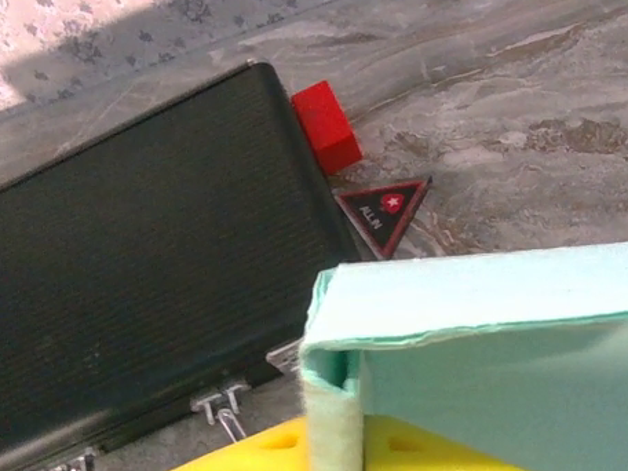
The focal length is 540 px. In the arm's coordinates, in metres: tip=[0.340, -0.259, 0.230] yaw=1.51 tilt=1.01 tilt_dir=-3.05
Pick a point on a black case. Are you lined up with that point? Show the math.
Black case: pixel (130, 277)
Spot straight below the gripper: (342, 447)
Error right in the picture ≈ -0.161 m
Error up in the picture ≈ 0.128 m
Picture right, in the arm's axes = (cos(yaw), sin(yaw)) = (cos(1.51), sin(1.51)) = (0.061, 0.998)
Picture up, in the arm's axes = (-sin(yaw), cos(yaw)) = (-0.998, 0.061)
Move = error right · picture right + error up · picture up = -0.161 · (0.061, 0.998) + 0.128 · (-0.998, 0.061) = (-0.138, -0.153) m
New position = tip + move = (0.340, -0.259) + (-0.138, -0.153) = (0.202, -0.412) m
Distance to move = √((-0.138)² + (-0.153)²) = 0.206 m
Lined up (within 0.02 m)? 0.206 ≥ 0.02, so no
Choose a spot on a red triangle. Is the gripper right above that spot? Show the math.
Red triangle: pixel (380, 212)
Spot straight below the gripper: (342, 447)
Error right in the picture ≈ -0.021 m (as if seen from straight overhead; perspective puts the point's pixel right of the landing spot)
Error up in the picture ≈ 0.185 m
Picture right, in the arm's axes = (cos(yaw), sin(yaw)) = (cos(1.51), sin(1.51)) = (0.061, 0.998)
Picture up, in the arm's axes = (-sin(yaw), cos(yaw)) = (-0.998, 0.061)
Move = error right · picture right + error up · picture up = -0.021 · (0.061, 0.998) + 0.185 · (-0.998, 0.061) = (-0.186, -0.010) m
New position = tip + move = (0.340, -0.259) + (-0.186, -0.010) = (0.154, -0.269) m
Distance to move = √((-0.186)² + (-0.010)²) = 0.186 m
Lined up (within 0.02 m)? 0.186 ≥ 0.02, so no
